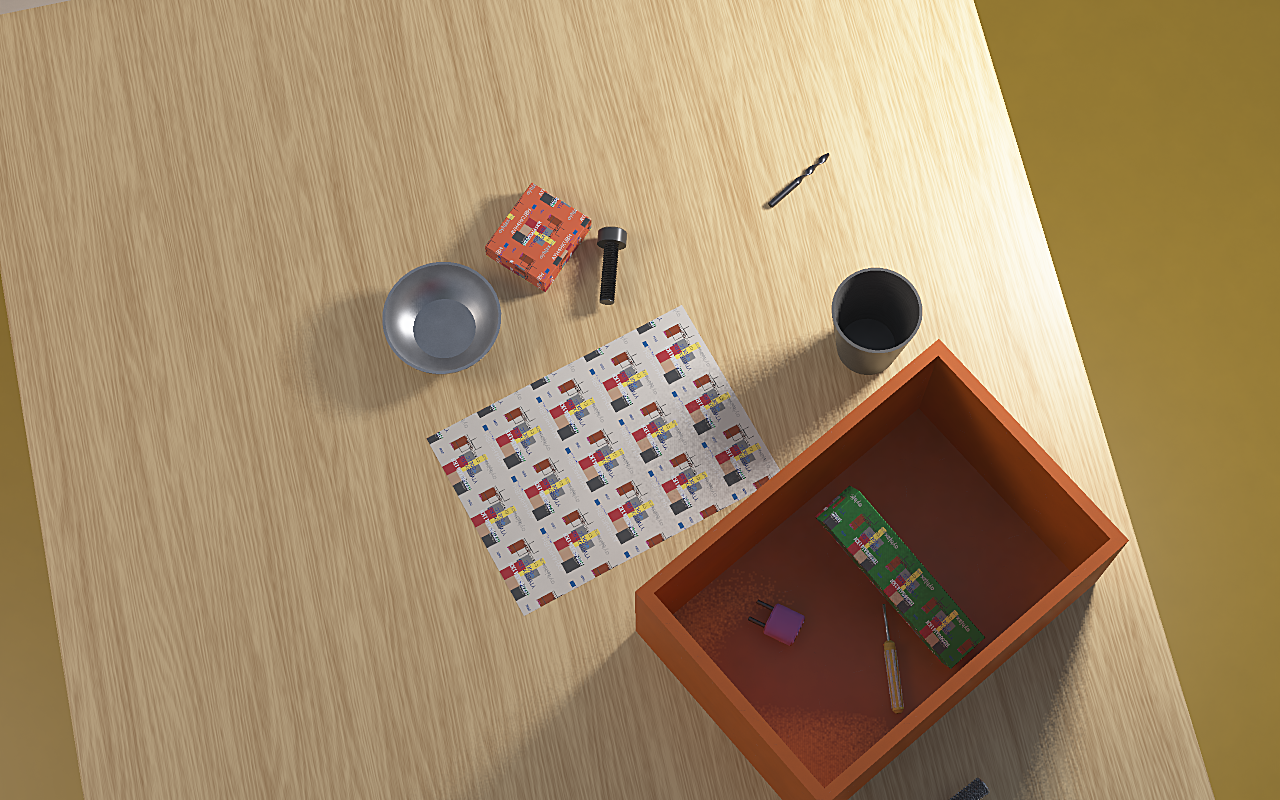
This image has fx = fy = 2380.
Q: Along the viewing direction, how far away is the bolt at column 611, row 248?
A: 8.0 ft
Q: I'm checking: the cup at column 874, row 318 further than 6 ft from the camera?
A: Yes
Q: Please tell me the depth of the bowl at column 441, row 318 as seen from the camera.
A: 8.0 ft
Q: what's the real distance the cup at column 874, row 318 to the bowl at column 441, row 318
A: 1.5 ft
